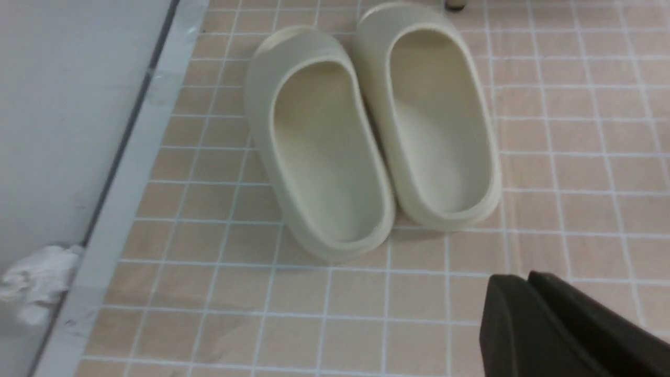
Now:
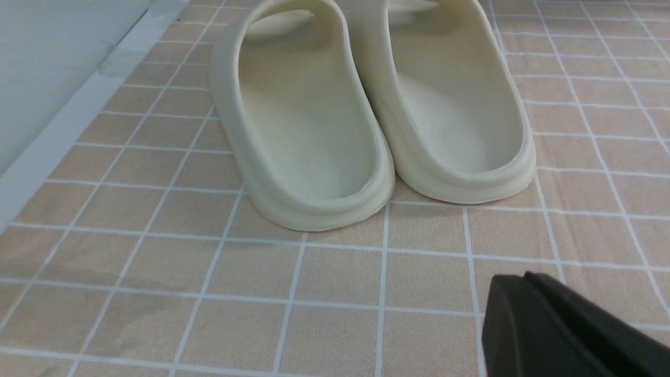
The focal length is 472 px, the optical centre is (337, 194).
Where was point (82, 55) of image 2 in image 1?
[122, 72]
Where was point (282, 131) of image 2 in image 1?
[306, 172]
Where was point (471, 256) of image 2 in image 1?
[448, 274]
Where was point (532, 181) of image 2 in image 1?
[497, 205]
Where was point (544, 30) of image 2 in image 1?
[529, 25]
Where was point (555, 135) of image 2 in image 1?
[521, 154]
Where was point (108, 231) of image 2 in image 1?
[191, 263]
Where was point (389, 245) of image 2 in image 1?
[391, 266]
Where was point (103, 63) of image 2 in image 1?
[145, 90]
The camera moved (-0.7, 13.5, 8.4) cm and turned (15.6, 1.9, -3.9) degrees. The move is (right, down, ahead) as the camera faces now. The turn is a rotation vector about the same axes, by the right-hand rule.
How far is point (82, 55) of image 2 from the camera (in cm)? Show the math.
Match in image 1: (122, 72)
Lens distortion: small
Without the rotation = (122, 72) rotated by (-15.6, -1.9, 3.9) degrees = (115, 188)
Parallax in y = 188 − 55 = 133 px
Pixels from centre = 188 − 194 = -6 px
Depth = (focal length × move down − pixels from centre × move ahead) ÷ parallax = (472 × 13.5 − (-6) × 8.4) ÷ 133 = (6372 − (-50.4)) ÷ 133 = 6422.4 ÷ 133 = 48.3 cm
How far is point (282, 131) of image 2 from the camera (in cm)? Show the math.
Match in image 1: (306, 172)
Lens distortion: small
Without the rotation = (306, 172) rotated by (-15.6, -1.9, 3.9) degrees = (286, 300)
Parallax in y = 300 − 131 = 169 px
Pixels from centre = 300 − 194 = 106 px
Depth = (focal length × move down − pixels from centre × move ahead) ÷ parallax = (472 × 13.5 − 106 × 8.4) ÷ 169 = (6372 − 890.4) ÷ 169 = 5481.6 ÷ 169 = 32.4 cm
